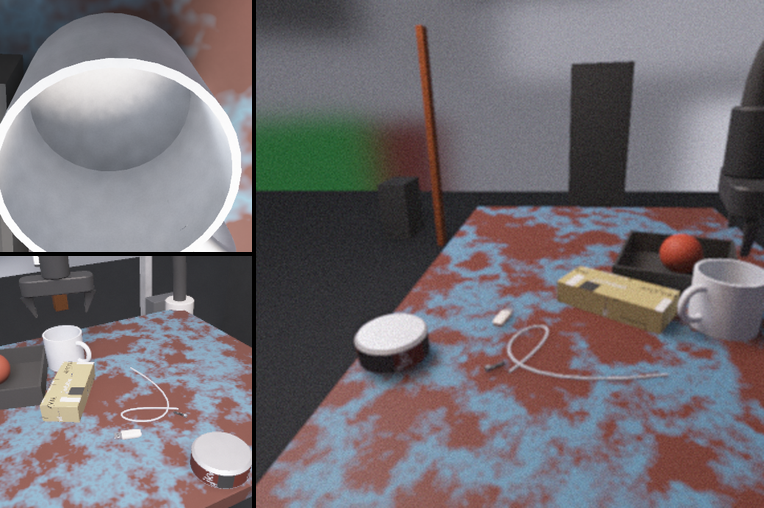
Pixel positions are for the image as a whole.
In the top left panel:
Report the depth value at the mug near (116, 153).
22.4 centimetres.
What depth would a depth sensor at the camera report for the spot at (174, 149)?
21.7 centimetres.
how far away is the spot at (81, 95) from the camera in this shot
20.9 centimetres.
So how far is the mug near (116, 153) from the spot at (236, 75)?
7.2 centimetres.
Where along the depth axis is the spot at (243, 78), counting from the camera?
21.5 centimetres.
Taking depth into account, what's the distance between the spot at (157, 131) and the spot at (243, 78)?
5.0 centimetres.
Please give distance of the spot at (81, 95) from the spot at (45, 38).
3.2 centimetres.
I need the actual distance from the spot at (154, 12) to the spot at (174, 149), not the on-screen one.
6.8 centimetres.
